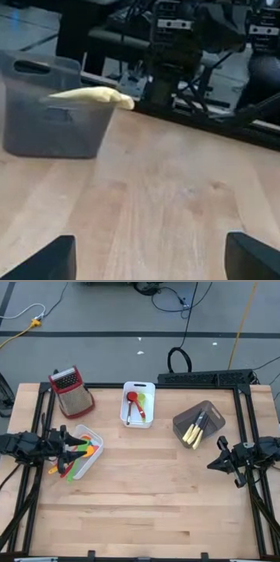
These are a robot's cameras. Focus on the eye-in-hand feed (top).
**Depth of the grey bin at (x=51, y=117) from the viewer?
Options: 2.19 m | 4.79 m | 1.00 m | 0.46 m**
0.46 m

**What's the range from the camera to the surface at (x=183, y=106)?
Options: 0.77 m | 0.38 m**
0.77 m

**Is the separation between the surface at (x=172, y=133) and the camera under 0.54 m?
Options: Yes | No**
No

